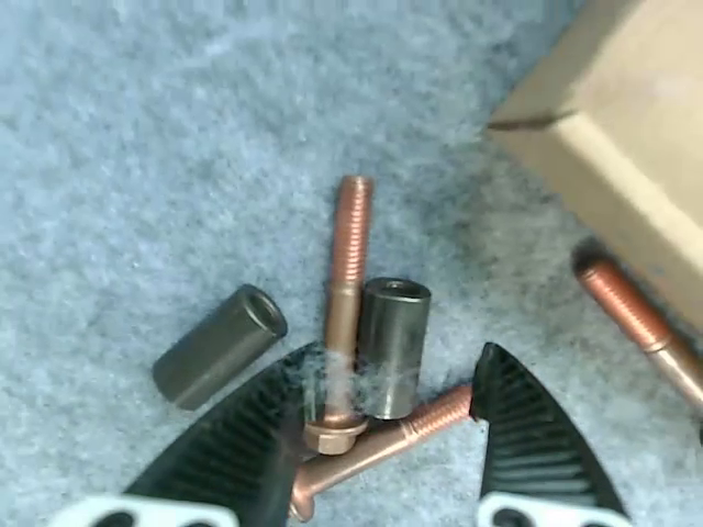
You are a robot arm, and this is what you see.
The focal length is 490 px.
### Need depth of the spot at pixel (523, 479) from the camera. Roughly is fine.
8 centimeters

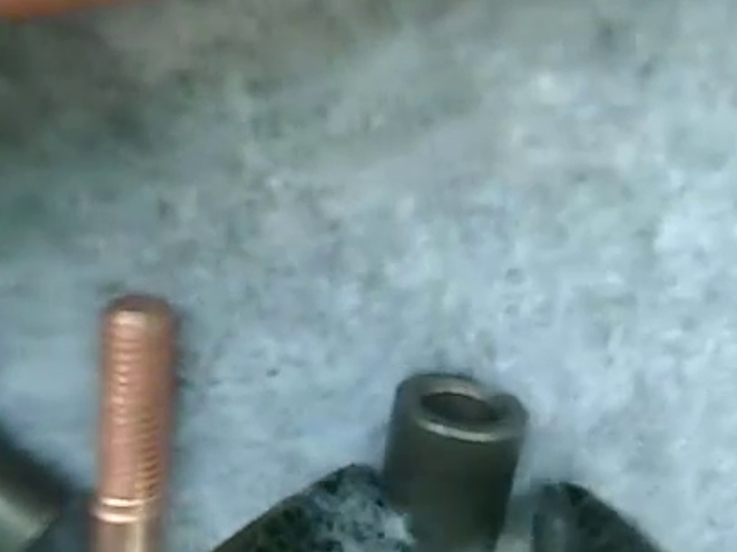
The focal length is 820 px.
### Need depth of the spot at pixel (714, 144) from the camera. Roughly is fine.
10 centimeters

